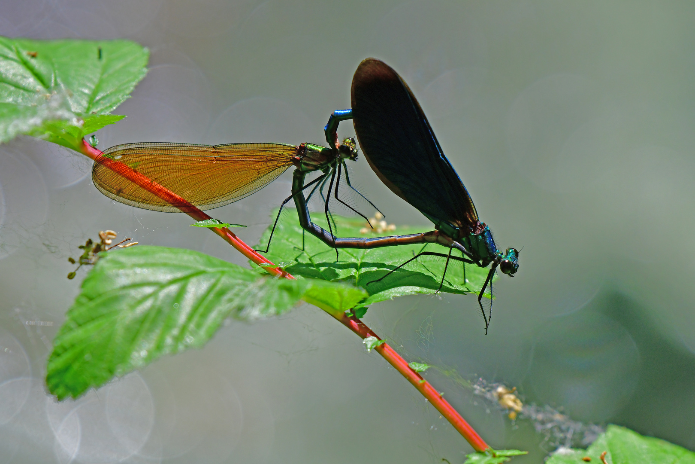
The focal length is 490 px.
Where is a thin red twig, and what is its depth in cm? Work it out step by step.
Location: (278, 271)
Edges: (83, 140), (489, 447)
Size in pixels = sqrt((489 - 83)^2 + (447 - 140)^2) = 509 px
Real size ≈ 7.3 cm
Depth = focal length * real size / size in pixels = 490 * 7.3 / 509 = 7.0 cm
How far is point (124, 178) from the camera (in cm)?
8.4
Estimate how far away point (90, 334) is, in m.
0.05
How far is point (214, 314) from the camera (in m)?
0.05
